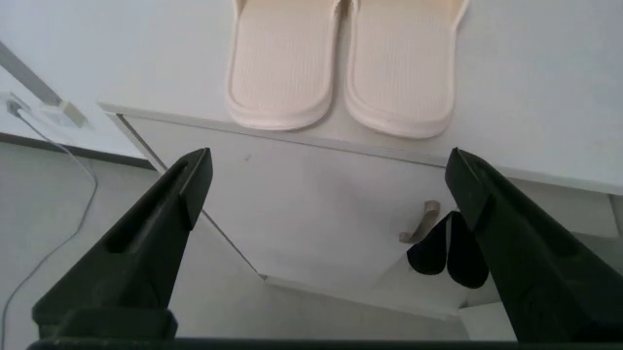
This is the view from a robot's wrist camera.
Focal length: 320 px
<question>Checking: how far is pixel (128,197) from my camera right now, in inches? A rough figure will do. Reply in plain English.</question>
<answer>Along the camera's viewing axis, pixel (128,197) is 35 in out.</answer>
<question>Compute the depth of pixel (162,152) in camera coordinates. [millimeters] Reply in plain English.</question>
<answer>Pixel (162,152) appears at a camera distance of 310 mm.</answer>
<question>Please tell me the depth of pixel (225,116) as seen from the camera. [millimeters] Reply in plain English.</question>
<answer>The distance from the camera to pixel (225,116) is 238 mm.</answer>
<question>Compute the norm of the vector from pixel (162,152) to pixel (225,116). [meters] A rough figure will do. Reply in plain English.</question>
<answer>A string stretched from pixel (162,152) to pixel (225,116) would measure 0.11 m.</answer>
